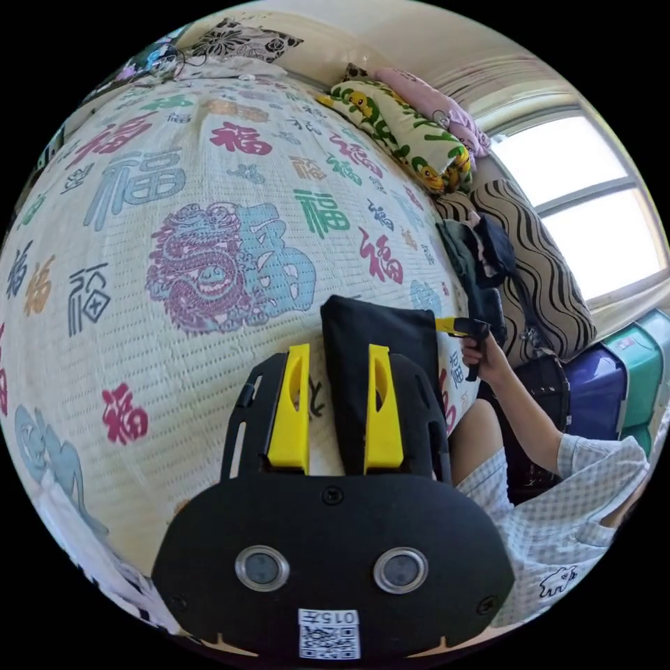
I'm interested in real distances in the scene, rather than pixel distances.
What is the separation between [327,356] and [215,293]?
140 mm

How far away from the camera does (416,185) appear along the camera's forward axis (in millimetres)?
779

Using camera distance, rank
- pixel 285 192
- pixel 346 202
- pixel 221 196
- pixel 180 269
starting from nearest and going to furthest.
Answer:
pixel 180 269 < pixel 221 196 < pixel 285 192 < pixel 346 202

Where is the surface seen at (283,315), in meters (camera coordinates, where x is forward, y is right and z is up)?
(0.215, -0.062, 0.028)

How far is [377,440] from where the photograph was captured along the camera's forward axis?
0.219 feet

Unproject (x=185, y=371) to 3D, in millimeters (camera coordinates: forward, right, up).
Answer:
(145, -140, -29)

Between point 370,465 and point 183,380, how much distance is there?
17.4 centimetres

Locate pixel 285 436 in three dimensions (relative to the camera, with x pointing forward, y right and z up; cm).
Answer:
(6.7, -2.0, -3.6)

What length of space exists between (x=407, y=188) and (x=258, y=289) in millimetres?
832

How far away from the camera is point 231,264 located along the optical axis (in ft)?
0.620

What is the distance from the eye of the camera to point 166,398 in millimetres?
129

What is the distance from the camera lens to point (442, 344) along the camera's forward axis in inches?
17.14

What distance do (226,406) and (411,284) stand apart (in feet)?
1.328

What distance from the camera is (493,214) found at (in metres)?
0.715

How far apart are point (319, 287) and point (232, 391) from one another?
0.543ft

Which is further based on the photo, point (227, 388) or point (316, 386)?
point (316, 386)

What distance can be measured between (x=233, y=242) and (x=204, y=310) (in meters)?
0.091

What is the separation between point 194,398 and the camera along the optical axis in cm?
14.6

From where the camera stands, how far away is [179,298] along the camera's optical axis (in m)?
0.151

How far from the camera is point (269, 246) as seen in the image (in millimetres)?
222

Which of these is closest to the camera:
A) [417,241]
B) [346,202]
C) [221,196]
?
[221,196]

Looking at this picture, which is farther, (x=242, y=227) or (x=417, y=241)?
(x=417, y=241)

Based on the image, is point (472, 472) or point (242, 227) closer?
point (242, 227)
